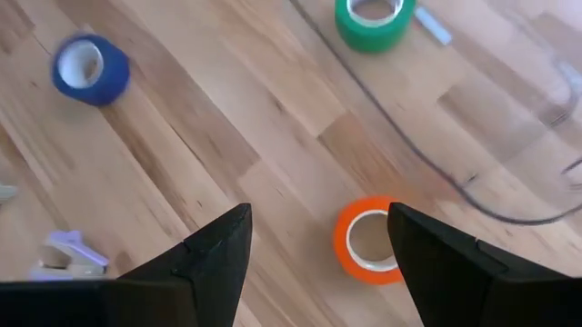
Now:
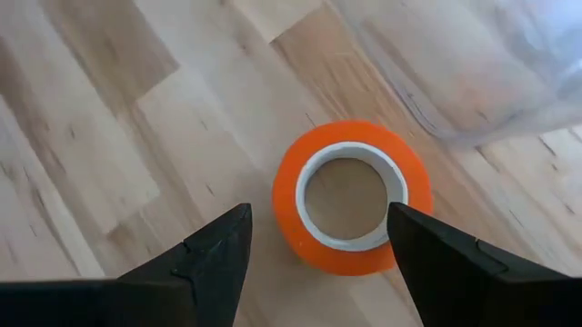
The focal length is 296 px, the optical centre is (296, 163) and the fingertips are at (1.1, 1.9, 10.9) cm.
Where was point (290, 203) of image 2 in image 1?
[343, 242]
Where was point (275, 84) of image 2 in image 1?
[322, 165]
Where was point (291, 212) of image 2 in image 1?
[343, 248]
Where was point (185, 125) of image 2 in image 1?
[269, 195]
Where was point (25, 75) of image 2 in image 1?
[165, 169]
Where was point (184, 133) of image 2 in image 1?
[269, 200]
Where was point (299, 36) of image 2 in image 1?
[334, 133]
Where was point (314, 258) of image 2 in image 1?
[358, 275]
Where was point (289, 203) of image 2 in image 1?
[342, 242]
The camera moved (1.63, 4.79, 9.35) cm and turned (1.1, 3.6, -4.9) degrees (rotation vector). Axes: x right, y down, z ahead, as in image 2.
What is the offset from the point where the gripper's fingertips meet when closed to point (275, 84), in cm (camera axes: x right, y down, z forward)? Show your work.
Same point in image 1: (322, 165)
Lens distortion: small
Corrected for the turn = (322, 165) rotated by (-1.1, -3.6, 4.9) degrees = (303, 172)
Shift in y = 172 - 84 = 88 px
Pixels from centre = 172 - 163 = 9 px
Depth = (focal length * move down - pixels from centre * move ahead) / shift = (296 * 4.79 - 9 * 9.35) / 88 = (1417.84 - 84.15) / 88 = 1333.69 / 88 = 15.2 cm
Right of the camera = (x - centre x) * depth / focal length = (275 - 296) * 15.2 / 296 = -1.1 cm
Down from the camera = (y - centre y) * depth / focal length = (84 - 163) * 15.2 / 296 = -4.1 cm
From the fingertips = (right, down, depth) - fingertips = (-1.1, -4.1, 15.2) - (1.1, 1.9, 10.9) = (-2.2, -6.0, 4.3) cm
Would closing now pinch that exact spot? no
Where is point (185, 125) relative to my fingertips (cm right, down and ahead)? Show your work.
Same point in image 1: (269, 195)
Lens distortion: small
Corrected for the turn = (269, 195) rotated by (-1.1, -3.6, 4.9) degrees = (247, 198)
Shift in y = 198 - 125 = 73 px
Pixels from centre = 198 - 163 = 35 px
Depth = (focal length * move down - pixels from centre * move ahead) / shift = (296 * 4.79 - 35 * 9.35) / 73 = (1417.84 - 327.25) / 73 = 1090.59 / 73 = 14.9 cm
Right of the camera = (x - centre x) * depth / focal length = (185 - 296) * 14.9 / 296 = -5.6 cm
Down from the camera = (y - centre y) * depth / focal length = (125 - 163) * 14.9 / 296 = -1.9 cm
From the fingertips = (right, down, depth) - fingertips = (-5.6, -1.9, 14.9) - (1.1, 1.9, 10.9) = (-6.7, -3.8, 4.0) cm
Would closing now pinch that exact spot? no
